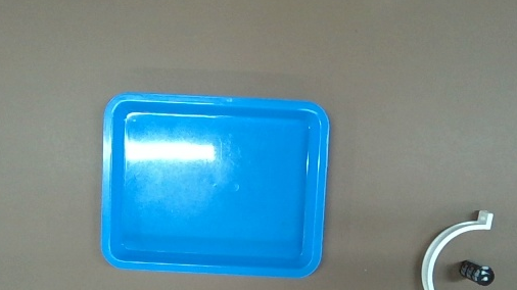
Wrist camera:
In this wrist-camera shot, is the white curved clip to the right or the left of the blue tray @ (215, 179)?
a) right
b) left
a
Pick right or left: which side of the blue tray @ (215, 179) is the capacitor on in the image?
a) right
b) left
a
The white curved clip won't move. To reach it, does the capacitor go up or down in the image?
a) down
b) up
b
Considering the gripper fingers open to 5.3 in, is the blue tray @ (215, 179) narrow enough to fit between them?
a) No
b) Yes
a
